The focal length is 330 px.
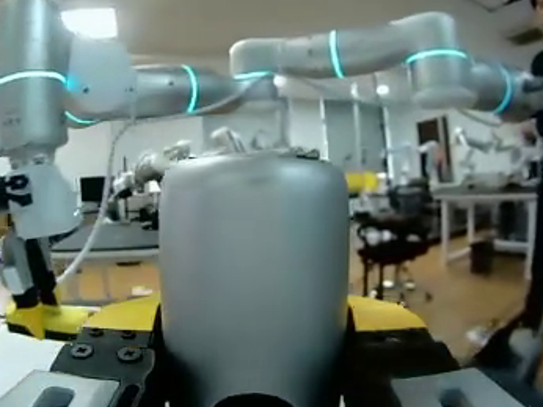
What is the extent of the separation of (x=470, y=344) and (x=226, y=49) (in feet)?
12.434

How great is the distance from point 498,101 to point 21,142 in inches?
33.84

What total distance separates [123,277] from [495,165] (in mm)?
4398

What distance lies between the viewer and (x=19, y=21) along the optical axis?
0.245 metres

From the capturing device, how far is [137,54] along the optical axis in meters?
3.449

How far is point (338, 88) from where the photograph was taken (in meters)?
4.860

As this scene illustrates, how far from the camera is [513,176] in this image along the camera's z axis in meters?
2.824

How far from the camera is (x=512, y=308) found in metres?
1.747

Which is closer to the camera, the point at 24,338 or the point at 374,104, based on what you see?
the point at 24,338

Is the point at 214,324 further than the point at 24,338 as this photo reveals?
No

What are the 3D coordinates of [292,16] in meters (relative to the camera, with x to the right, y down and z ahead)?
(0.228, -1.864, 2.961)

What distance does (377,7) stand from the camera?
2771 millimetres

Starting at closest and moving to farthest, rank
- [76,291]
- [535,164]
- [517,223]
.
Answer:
[76,291]
[535,164]
[517,223]

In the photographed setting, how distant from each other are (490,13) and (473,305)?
9.923 ft

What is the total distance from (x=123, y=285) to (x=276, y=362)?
11.407 ft

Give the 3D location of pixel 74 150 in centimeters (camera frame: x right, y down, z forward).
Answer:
(-279.2, -67.7, 408.7)

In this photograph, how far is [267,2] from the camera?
266.0cm

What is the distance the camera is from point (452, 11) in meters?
2.748

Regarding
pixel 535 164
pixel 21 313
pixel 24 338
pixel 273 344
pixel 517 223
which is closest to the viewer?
pixel 273 344

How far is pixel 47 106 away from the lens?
283mm

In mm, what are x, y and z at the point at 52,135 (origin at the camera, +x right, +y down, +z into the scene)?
(-233, -64, 294)

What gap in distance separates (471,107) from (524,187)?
2697 millimetres

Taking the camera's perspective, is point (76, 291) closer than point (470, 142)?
Yes
